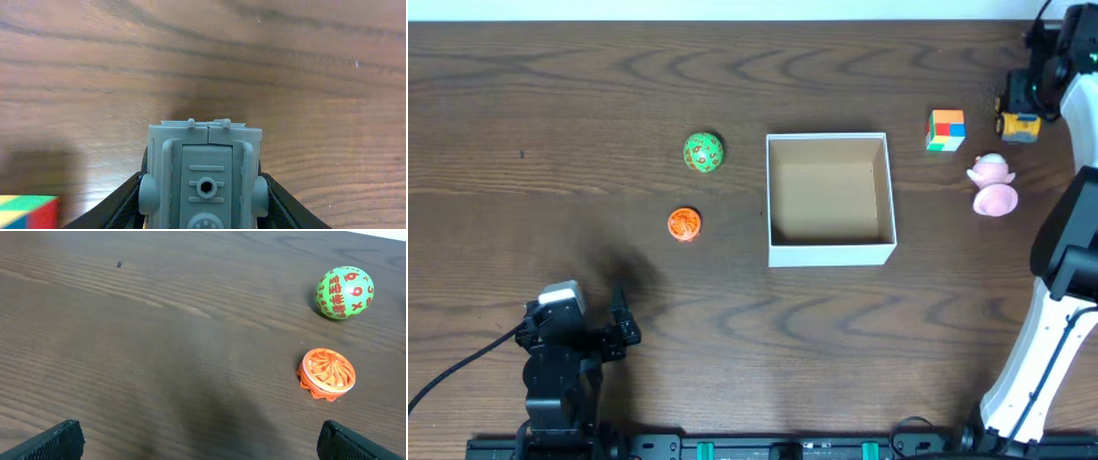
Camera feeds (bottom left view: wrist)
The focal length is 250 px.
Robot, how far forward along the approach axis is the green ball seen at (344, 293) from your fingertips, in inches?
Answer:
8.6
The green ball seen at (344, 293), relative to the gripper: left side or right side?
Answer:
right
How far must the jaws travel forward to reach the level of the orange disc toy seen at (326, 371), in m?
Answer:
0.137
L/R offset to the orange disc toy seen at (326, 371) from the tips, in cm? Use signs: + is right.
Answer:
12.8
